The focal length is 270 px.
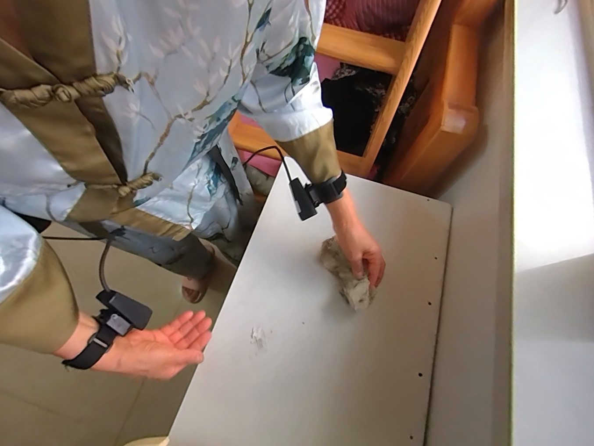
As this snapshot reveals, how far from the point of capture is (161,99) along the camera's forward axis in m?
0.24

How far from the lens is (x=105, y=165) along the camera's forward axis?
25.1cm

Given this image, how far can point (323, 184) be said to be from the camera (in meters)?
0.42

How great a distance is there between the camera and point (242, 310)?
510 millimetres

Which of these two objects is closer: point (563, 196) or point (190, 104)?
point (190, 104)

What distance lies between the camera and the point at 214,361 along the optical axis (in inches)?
18.61

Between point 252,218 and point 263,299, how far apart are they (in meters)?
0.29

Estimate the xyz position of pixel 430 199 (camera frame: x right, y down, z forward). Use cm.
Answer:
(29.8, -5.2, 60.0)

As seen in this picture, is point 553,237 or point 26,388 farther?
point 26,388

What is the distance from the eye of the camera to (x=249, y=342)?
19.29 inches

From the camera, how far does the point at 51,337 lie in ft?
0.96

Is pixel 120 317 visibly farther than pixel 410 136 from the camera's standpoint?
No

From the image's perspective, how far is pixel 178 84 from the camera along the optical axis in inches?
8.93

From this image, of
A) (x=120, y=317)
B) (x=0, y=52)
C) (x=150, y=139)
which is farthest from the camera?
(x=120, y=317)

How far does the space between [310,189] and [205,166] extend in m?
0.17

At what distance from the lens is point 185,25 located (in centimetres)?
19.5

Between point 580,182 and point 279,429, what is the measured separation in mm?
628

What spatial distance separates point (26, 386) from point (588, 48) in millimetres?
1876

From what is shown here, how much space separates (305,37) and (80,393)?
54.68 inches

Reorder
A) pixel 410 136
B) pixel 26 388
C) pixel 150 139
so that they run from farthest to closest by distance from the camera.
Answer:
1. pixel 26 388
2. pixel 410 136
3. pixel 150 139

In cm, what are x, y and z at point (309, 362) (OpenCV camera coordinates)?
(2.2, 25.1, 48.4)

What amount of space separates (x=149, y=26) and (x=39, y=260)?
27.7 centimetres

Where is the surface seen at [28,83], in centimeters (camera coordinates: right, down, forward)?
(-17.1, -8.9, 17.1)
